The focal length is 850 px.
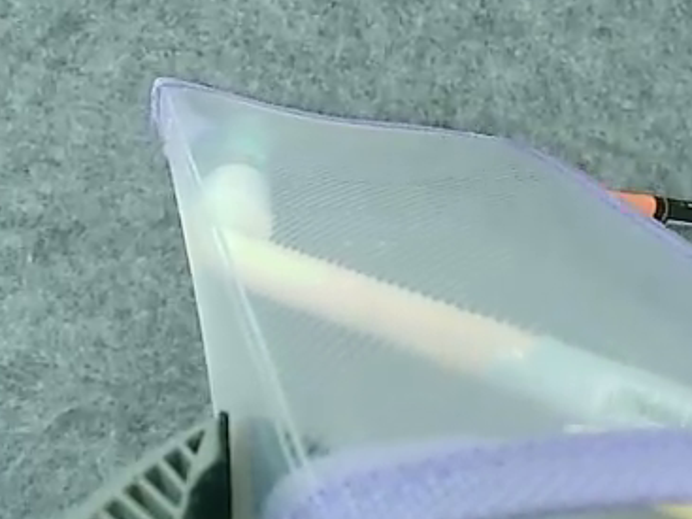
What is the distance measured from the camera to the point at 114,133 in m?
0.270

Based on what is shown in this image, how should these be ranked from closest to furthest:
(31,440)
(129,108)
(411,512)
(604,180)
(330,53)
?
1. (411,512)
2. (31,440)
3. (129,108)
4. (330,53)
5. (604,180)

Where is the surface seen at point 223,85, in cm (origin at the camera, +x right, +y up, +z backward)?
(-4.1, 5.7, -28.4)

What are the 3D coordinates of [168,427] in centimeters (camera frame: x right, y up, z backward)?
(-5.5, -5.2, -26.1)

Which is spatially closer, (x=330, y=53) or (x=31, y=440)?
(x=31, y=440)

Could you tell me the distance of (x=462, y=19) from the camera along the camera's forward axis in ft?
1.036

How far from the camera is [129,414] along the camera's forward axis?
0.258m

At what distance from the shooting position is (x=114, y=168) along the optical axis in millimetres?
268

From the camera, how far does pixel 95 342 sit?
0.258 metres

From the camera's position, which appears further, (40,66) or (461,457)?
(40,66)

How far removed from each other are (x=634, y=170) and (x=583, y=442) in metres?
0.257

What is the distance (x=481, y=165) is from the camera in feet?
0.926

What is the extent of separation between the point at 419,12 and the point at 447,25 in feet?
0.038

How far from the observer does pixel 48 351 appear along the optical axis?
25.4 centimetres

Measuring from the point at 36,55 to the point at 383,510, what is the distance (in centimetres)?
22.3

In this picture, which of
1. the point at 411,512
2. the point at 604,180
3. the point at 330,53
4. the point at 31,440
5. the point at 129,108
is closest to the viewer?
the point at 411,512

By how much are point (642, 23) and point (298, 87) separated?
0.467 feet

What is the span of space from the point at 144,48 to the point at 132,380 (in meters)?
0.107

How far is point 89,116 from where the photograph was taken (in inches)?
10.55

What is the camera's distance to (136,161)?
0.271 m

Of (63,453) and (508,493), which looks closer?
(508,493)

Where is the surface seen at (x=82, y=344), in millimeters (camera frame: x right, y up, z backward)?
(-81, -26, -257)

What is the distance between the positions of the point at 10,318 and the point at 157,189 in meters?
0.060
